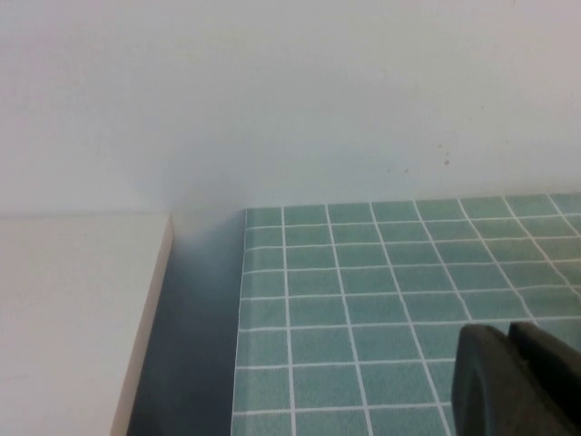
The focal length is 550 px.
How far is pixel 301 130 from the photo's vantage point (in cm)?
60.1

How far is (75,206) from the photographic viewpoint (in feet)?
2.123

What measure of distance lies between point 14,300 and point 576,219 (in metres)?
0.580

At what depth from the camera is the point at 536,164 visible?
0.630m

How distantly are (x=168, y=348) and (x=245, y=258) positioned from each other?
0.901 ft

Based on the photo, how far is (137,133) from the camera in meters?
0.598

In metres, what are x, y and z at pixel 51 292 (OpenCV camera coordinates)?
(-0.226, 0.065, 0.528)

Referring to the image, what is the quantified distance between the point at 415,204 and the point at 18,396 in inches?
17.58

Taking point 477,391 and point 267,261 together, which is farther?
point 267,261

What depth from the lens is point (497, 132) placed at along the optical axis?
0.608 metres

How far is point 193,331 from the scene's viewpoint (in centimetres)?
75.1

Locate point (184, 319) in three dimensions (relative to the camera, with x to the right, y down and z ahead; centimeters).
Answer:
(-13.8, 12.7, 74.0)

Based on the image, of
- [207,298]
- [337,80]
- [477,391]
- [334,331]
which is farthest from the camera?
[207,298]

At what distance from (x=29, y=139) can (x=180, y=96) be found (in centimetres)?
17.4

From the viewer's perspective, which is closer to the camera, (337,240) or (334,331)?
(334,331)

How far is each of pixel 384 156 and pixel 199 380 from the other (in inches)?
16.66

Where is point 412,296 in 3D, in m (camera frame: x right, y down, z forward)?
(0.113, 0.065, 0.495)

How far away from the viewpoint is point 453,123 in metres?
0.601

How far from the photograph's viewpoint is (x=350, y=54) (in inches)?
21.97

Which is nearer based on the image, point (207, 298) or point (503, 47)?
point (503, 47)

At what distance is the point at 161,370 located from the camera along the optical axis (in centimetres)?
78.7

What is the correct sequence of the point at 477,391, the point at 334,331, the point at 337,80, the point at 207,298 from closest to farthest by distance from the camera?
the point at 477,391, the point at 334,331, the point at 337,80, the point at 207,298

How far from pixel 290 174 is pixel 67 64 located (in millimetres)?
258
